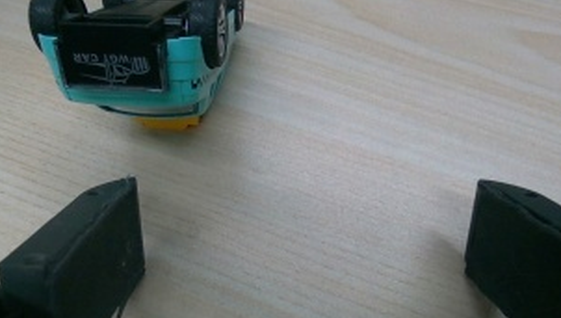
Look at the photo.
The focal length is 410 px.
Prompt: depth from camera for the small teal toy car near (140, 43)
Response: about 81 millimeters

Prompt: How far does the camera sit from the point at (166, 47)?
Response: about 83 millimeters

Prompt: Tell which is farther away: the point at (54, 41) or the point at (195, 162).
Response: the point at (195, 162)

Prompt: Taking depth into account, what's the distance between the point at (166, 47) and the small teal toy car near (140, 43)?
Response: about 5 millimeters

